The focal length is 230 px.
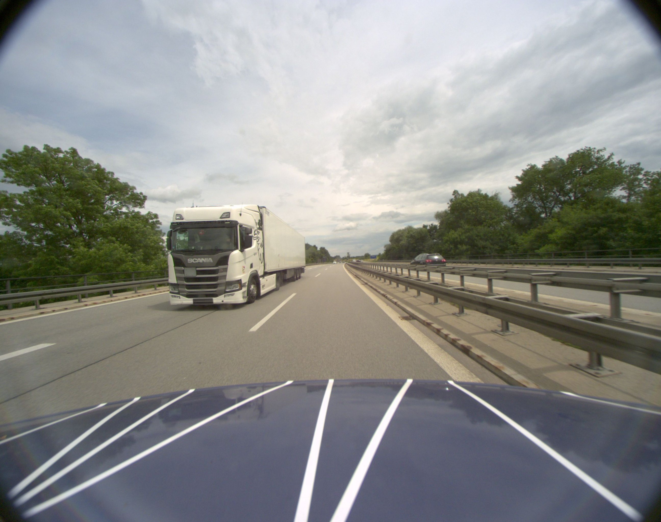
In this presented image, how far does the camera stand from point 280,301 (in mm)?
9855

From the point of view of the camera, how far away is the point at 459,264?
15255 millimetres

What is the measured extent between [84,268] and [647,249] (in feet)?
161

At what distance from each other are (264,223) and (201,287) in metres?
3.94

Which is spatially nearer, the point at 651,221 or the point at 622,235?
the point at 651,221

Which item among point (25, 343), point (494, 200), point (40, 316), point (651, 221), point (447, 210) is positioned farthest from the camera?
point (447, 210)

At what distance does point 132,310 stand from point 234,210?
17.3ft

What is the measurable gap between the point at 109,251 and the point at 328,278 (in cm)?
1974

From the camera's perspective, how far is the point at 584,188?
46.4 meters

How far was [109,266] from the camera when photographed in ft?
70.4

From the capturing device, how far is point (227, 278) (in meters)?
7.51

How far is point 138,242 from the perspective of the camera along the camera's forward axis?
2652 centimetres

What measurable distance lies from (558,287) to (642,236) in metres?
25.9

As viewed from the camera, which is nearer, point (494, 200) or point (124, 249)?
point (124, 249)

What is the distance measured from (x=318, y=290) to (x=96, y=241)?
25269 mm

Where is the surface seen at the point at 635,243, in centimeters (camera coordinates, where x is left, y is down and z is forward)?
(-2568, -173, 1964)

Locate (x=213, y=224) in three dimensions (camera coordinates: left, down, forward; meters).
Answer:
(3.94, -1.29, 7.69)

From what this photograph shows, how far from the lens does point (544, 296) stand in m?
6.30

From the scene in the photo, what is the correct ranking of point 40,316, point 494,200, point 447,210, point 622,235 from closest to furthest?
point 40,316 → point 622,235 → point 494,200 → point 447,210

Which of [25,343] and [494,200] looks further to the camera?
[494,200]

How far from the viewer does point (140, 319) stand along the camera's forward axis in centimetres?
706

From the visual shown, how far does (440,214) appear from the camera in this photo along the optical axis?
237 ft

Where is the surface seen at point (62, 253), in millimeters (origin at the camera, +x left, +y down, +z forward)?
(24660, -928, 21256)
